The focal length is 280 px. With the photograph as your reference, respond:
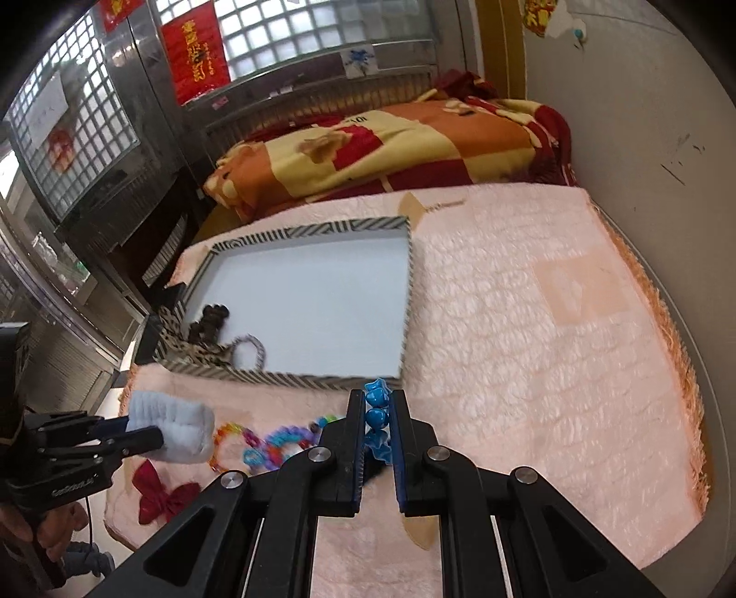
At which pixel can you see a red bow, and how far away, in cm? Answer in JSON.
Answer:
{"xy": [161, 494], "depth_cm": 20.6}

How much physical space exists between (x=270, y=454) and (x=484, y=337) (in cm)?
23.9

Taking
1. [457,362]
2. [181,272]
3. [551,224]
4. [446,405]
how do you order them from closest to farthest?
[446,405]
[457,362]
[551,224]
[181,272]

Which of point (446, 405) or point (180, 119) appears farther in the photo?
point (180, 119)

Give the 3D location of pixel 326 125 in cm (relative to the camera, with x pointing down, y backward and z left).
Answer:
(-42.9, -49.8, 9.5)

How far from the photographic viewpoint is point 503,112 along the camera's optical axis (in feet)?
1.21

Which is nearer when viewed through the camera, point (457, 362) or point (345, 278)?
point (457, 362)

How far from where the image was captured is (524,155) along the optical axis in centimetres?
35.5

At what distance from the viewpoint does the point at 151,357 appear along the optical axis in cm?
34.0

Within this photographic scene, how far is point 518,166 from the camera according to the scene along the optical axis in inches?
14.99

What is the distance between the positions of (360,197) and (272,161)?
0.17 metres

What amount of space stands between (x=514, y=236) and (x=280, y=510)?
40.6 centimetres

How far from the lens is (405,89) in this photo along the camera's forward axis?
0.52 meters

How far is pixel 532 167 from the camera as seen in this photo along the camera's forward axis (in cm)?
38.0

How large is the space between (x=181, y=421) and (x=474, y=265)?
1.133 ft

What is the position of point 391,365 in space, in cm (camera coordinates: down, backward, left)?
(3.9, -27.3, -2.0)

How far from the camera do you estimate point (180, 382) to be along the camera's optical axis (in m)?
0.31

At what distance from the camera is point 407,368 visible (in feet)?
0.89
